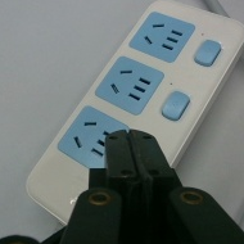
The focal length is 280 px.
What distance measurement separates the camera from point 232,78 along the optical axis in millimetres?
206

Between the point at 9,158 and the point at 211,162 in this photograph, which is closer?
the point at 211,162

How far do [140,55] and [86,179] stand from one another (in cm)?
8.9

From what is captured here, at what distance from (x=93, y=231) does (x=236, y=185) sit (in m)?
0.140

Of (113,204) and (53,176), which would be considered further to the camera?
(53,176)

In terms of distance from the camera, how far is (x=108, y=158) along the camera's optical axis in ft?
0.302

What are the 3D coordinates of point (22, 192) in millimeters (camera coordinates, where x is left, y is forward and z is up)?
(71, 191, -50)

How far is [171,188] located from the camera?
0.081m

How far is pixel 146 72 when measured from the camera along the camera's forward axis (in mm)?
182

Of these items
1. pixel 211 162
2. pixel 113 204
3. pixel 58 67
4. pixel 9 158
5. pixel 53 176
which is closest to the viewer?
pixel 113 204

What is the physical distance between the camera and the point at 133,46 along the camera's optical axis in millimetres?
192

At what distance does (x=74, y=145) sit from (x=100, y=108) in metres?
0.029

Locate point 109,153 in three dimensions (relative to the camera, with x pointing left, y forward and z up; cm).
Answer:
(0.4, 9.7, -1.1)

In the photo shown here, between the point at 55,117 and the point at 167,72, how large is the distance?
0.297 ft

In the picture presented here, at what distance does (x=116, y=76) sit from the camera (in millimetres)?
184

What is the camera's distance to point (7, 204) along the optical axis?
0.188 m

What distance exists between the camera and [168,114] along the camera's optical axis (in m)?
0.166
